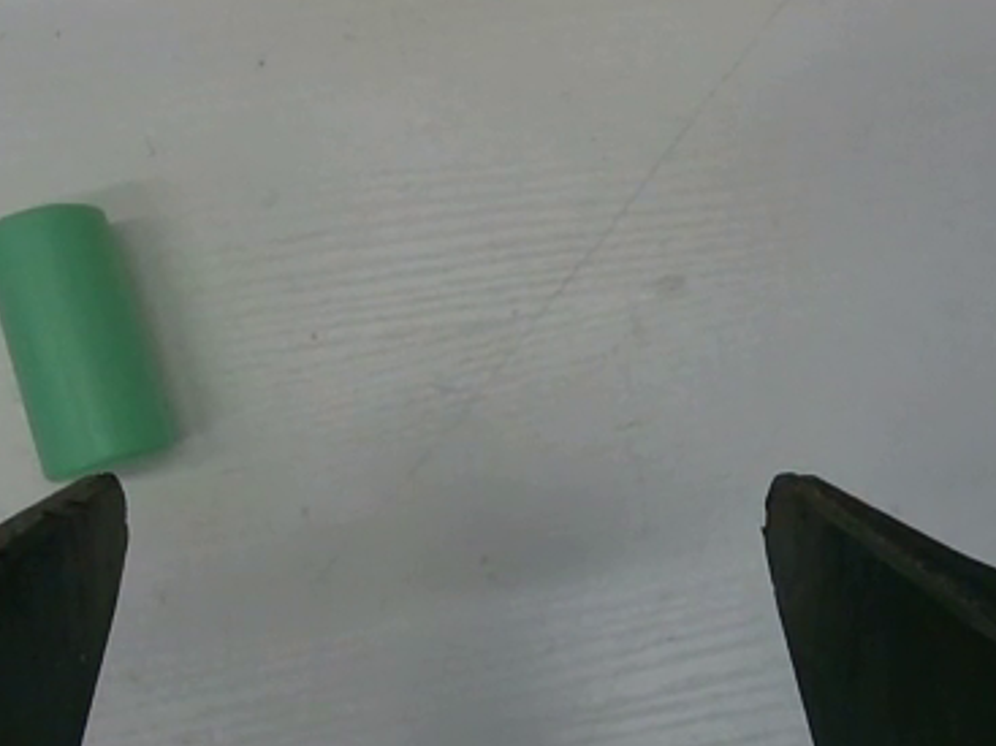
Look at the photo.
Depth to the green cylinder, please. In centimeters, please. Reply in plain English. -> Depth: 23.2 cm.
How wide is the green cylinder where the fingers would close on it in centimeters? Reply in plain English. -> 2.9 cm
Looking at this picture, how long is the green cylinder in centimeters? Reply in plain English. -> My estimate is 6.0 cm.
